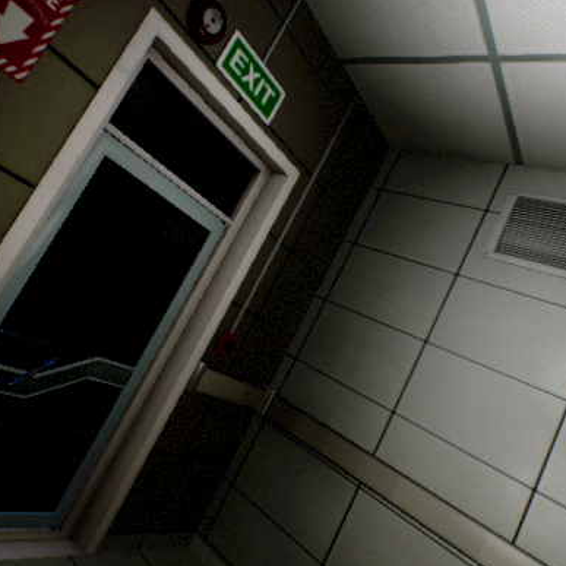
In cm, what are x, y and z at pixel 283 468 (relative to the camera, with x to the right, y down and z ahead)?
(0, 123, 322)

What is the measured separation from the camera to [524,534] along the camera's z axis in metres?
2.43

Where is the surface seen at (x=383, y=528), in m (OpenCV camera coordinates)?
(0.57, 1.38, 2.77)

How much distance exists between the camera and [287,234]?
3.14 m

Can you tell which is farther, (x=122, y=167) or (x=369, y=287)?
(x=369, y=287)

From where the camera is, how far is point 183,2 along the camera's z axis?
209 cm

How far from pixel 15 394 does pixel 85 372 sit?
1.13 feet

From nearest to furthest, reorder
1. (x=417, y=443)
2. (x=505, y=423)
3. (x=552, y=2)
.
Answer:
(x=552, y=2), (x=505, y=423), (x=417, y=443)

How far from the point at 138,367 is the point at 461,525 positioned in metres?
1.94

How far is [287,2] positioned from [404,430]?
2.59m

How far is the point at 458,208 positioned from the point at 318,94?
1.25 metres

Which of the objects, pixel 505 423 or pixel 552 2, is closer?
pixel 552 2

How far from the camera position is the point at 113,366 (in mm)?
2622

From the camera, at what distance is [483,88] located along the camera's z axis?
2.59m

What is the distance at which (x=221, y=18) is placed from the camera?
2.17 m

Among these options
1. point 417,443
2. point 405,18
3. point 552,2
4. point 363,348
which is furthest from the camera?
point 363,348

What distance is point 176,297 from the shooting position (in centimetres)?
279

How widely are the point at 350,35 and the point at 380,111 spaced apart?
0.71 m

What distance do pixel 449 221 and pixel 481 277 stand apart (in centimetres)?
48

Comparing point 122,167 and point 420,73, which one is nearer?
point 122,167

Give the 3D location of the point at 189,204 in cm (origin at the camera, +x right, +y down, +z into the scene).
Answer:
(-54, -46, 265)

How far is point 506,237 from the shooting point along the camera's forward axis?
2991 mm

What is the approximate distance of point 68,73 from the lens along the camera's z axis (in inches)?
72.1
